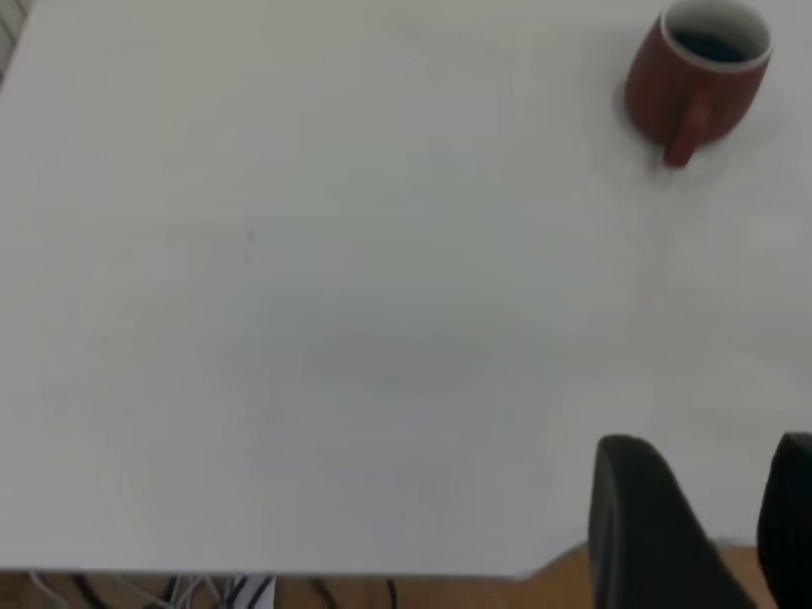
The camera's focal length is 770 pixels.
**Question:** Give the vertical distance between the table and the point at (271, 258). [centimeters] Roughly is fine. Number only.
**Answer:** 0

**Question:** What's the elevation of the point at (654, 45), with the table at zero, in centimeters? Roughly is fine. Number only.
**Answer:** 6

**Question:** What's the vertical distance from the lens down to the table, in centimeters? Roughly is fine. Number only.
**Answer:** 47

